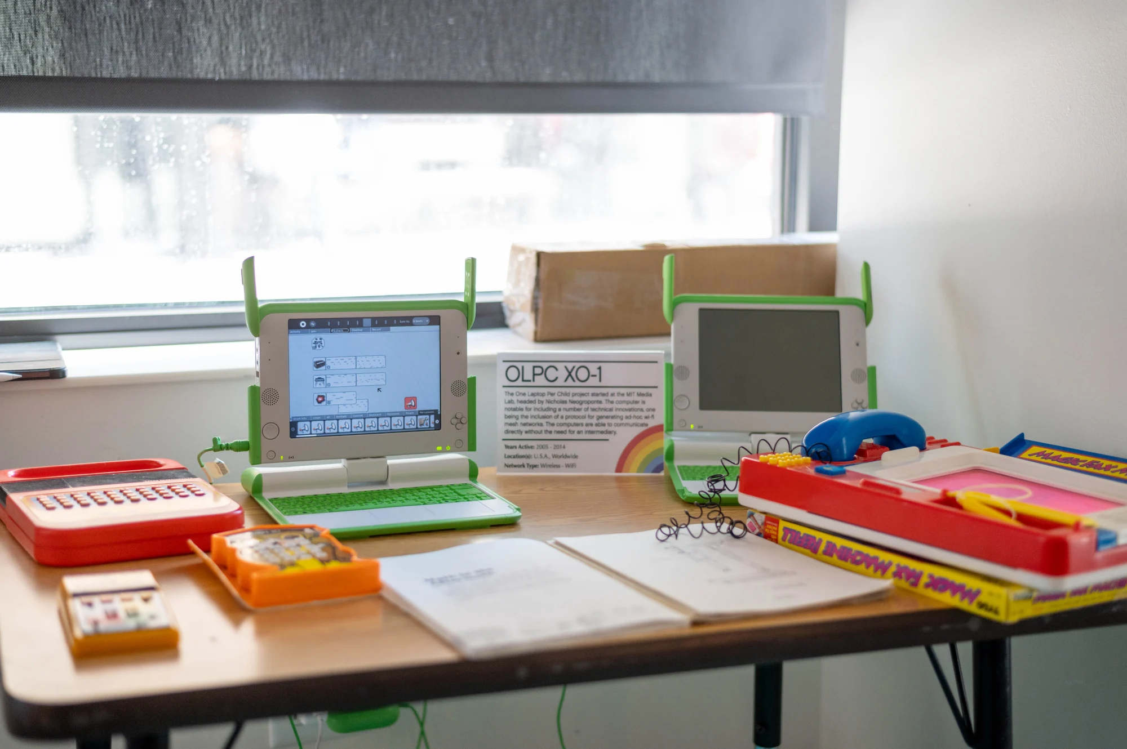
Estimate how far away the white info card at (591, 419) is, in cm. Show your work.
Opposite edges: (497, 412), (664, 412)
Physical size across the line of sight ≈ 24.5 cm
Apparent size = 664 - 497 = 167 px
Focal length ≈ 1050 px
Depth = focal length · physical size / apparent size = 1050 · 24.5 / 167 = 154.0 cm
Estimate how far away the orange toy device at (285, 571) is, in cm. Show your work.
Opposite edges: (189, 542), (380, 589)
Physical size across the line of sight ≈ 19.1 cm
Apparent size = √((380 - 189)² + (589 - 542)²) = 197 px
Depth = focal length · physical size / apparent size = 1050 · 19.1 / 197 = 101.8 cm
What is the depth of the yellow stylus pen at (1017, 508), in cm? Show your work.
Opposite edges: (947, 492), (1095, 526)
Physical size across the line of sight ≈ 14.7 cm
Apparent size = √((1095 - 947)² + (526 - 492)²) = 152 px
Depth = focal length · physical size / apparent size = 1050 · 14.7 / 152 = 101.5 cm
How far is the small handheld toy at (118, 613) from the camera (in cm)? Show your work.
Opposite edges: (59, 615), (172, 615)
Physical size across the line of sight ≈ 9.7 cm
Apparent size = 172 - 59 = 113 px
Depth = focal length · physical size / apparent size = 1050 · 9.7 / 113 = 90.1 cm
